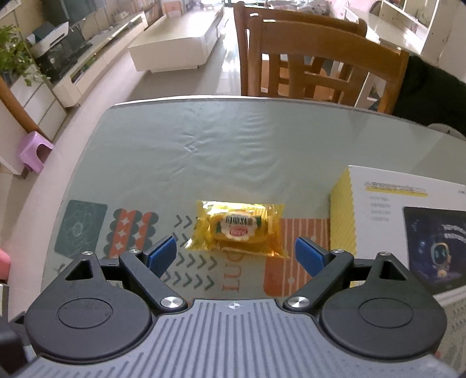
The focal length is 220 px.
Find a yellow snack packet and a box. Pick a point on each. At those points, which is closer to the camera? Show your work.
Yellow snack packet: pixel (225, 226), depth: about 24.0 cm
Box: pixel (411, 217), depth: about 19.1 cm
Depths: 19.1 < 24.0
Closer: box
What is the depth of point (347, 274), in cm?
7.7
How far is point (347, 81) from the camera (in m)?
0.465
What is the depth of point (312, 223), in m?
0.273
